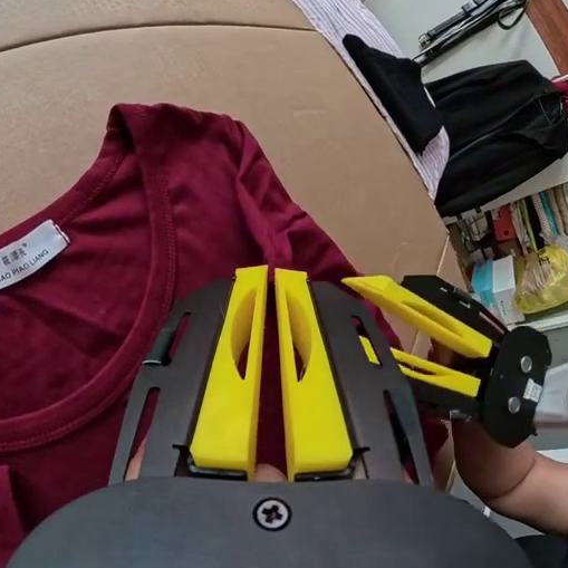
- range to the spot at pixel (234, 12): 43.8 centimetres.
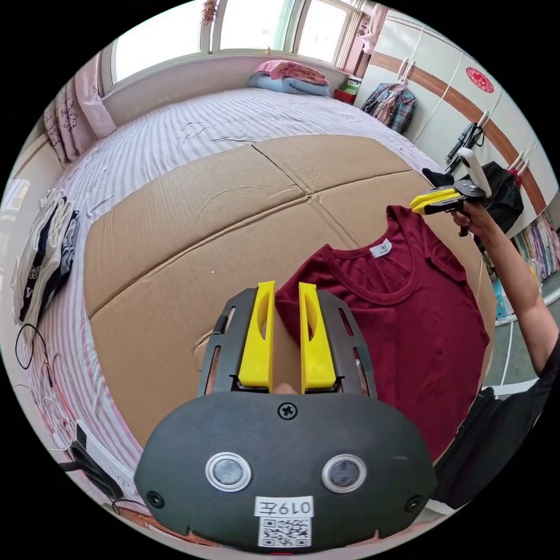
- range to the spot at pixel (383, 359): 25.6 centimetres.
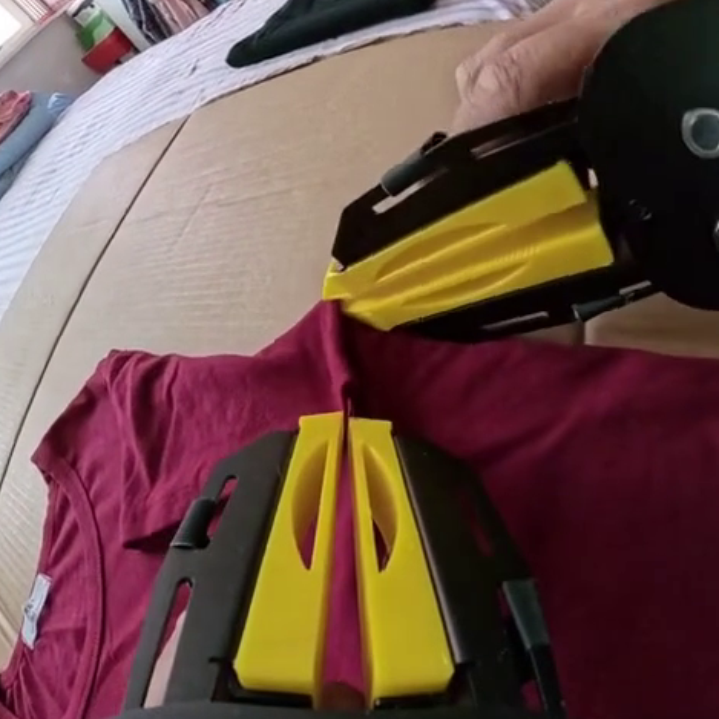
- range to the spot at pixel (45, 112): 162.5 centimetres.
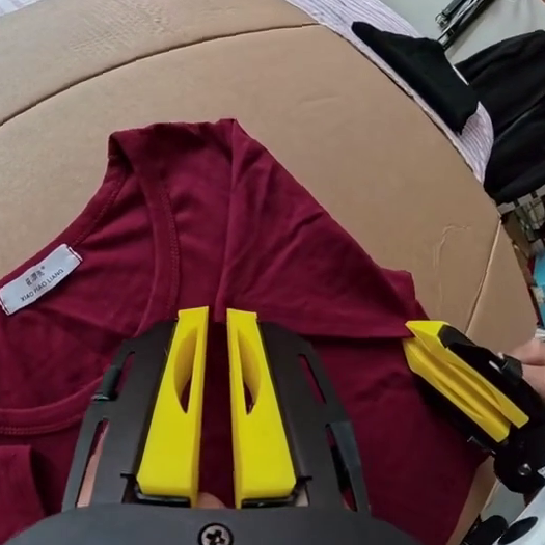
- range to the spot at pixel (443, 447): 33.7 centimetres.
